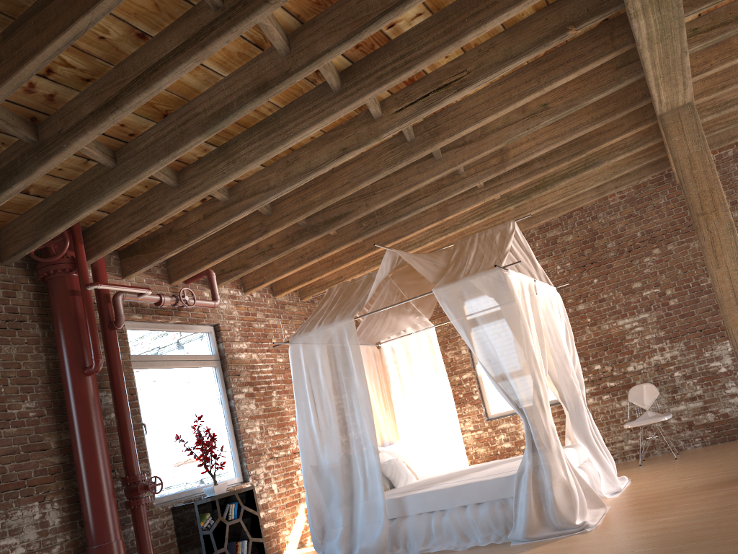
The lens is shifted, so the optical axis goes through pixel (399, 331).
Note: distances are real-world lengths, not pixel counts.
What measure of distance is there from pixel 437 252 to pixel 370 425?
181 cm

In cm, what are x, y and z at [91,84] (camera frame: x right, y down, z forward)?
(-188, -150, 384)

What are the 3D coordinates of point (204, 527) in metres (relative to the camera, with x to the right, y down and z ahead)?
(-1.80, 1.80, 5.86)

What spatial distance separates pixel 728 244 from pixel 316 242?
4229mm

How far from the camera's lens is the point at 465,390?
8.99 m

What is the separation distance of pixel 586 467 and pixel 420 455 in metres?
2.01

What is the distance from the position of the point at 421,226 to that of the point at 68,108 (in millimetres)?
4131

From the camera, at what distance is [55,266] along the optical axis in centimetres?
524

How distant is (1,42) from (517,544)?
178 inches

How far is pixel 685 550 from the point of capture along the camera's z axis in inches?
141

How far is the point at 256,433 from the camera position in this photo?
7.26 meters

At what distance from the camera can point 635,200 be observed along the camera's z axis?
8.03 metres

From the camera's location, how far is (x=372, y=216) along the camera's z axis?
6987 millimetres

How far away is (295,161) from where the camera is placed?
530cm

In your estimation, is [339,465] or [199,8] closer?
[199,8]

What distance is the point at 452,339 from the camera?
9.10 m

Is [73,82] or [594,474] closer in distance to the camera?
[73,82]

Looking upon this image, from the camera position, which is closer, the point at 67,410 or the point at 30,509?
the point at 30,509

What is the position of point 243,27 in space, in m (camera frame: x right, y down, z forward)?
(-0.84, -1.61, 3.36)

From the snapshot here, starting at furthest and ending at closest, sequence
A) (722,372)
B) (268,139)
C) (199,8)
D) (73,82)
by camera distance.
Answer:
(722,372) > (268,139) > (73,82) > (199,8)

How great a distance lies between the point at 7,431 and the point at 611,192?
702cm

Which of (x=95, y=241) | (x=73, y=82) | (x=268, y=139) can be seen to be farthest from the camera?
(x=95, y=241)

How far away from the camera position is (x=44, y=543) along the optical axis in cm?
484
